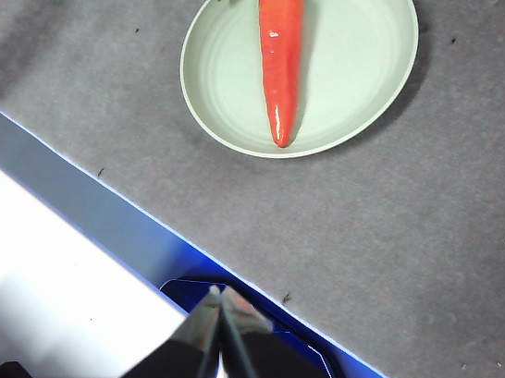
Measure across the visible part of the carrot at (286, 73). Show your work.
Actual span ≈ 3.3 cm
Opposite edges: (262, 73), (300, 73)
Span in the image = 300 − 262 = 38 px
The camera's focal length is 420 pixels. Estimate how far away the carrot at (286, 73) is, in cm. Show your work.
Depth = focal length × actual span ÷ span in the image = 420 × 3.3 ÷ 38 = 36.5 cm
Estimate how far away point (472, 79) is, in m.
0.325
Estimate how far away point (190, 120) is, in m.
0.394
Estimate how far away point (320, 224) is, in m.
0.335
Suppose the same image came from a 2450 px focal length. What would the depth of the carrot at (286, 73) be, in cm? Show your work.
Depth = focal length × actual span ÷ span in the image = 2450 × 3.3 ÷ 38 = 212.8 cm
